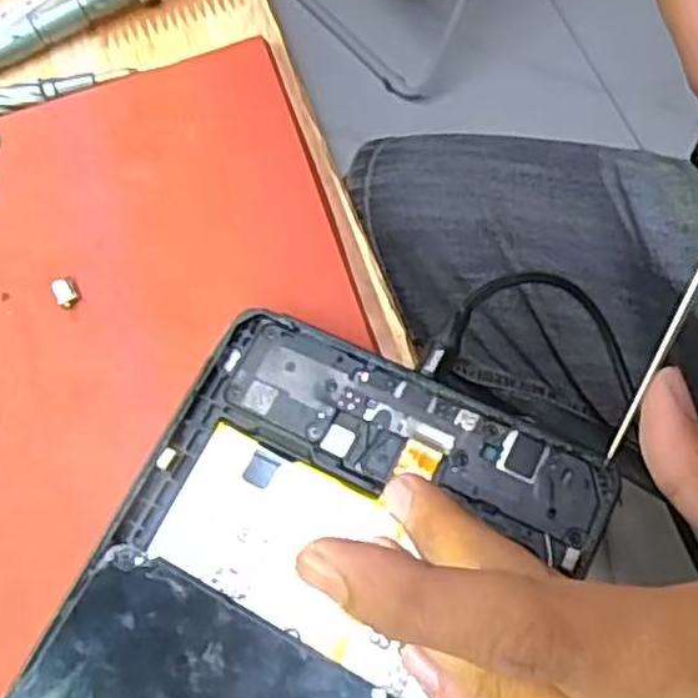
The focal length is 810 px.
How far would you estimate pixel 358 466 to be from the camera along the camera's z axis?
0.23 meters

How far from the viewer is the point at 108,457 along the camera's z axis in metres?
0.24

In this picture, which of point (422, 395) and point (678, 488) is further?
point (422, 395)

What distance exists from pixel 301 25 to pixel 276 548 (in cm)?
110.1

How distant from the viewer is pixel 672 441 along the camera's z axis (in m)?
0.20

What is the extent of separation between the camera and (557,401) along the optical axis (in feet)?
1.58

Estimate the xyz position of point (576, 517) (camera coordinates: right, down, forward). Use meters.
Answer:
(0.063, 0.047, 0.222)

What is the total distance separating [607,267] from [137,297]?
272mm

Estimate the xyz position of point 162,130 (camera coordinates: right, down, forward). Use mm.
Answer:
(-67, -79, 292)

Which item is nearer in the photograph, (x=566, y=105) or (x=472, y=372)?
(x=472, y=372)

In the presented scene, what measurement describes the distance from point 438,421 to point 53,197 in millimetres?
158

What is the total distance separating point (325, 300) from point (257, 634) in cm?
10.4

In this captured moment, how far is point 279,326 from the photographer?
0.822 ft

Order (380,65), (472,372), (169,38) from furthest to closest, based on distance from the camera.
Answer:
(380,65) → (472,372) → (169,38)

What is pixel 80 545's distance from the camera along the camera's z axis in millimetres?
236

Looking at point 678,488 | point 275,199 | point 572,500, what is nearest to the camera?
point 678,488

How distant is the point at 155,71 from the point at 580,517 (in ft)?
0.72

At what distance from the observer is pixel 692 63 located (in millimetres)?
225

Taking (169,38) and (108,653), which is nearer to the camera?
(108,653)

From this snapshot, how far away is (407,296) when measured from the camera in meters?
0.48

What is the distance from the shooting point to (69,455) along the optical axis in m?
0.25

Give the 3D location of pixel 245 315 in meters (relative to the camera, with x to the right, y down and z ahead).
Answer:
(-0.032, -0.011, 0.252)

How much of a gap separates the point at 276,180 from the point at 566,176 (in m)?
0.23
